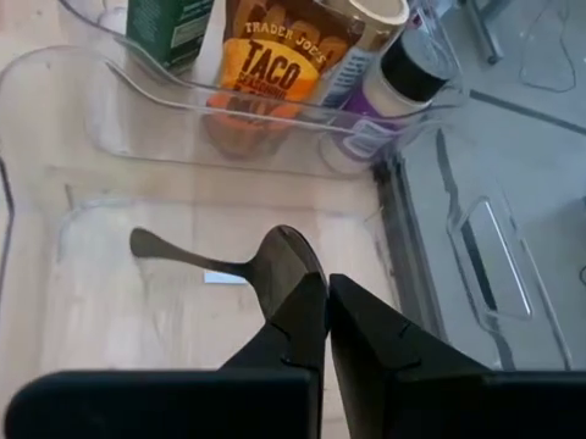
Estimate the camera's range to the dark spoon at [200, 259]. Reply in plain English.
The z-distance from the camera to the dark spoon at [200, 259] is 9.9 inches.

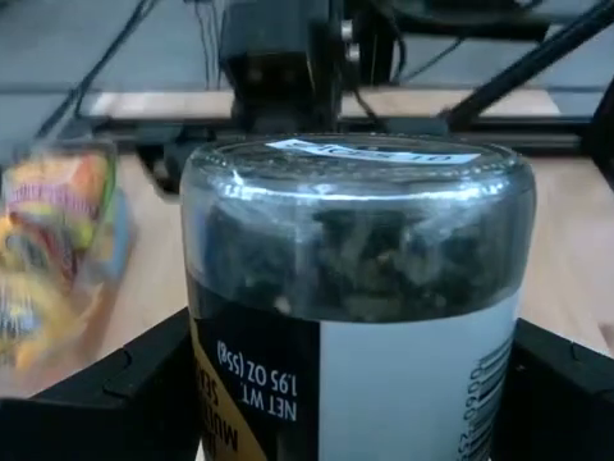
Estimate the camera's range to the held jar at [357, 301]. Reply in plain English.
The z-distance from the camera to the held jar at [357, 301] is 2.3 inches.

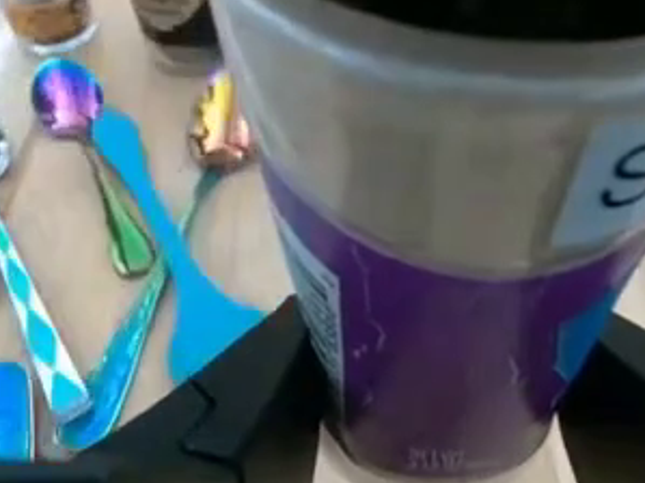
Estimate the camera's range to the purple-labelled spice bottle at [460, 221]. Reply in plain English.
The z-distance from the camera to the purple-labelled spice bottle at [460, 221] is 2.0 inches.

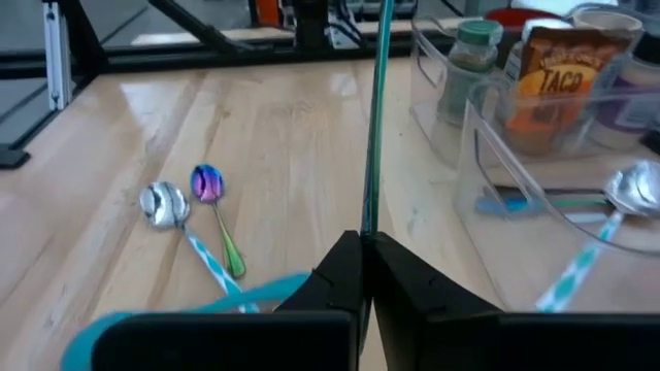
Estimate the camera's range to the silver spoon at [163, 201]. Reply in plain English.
The z-distance from the camera to the silver spoon at [163, 201] is 11.7 inches.

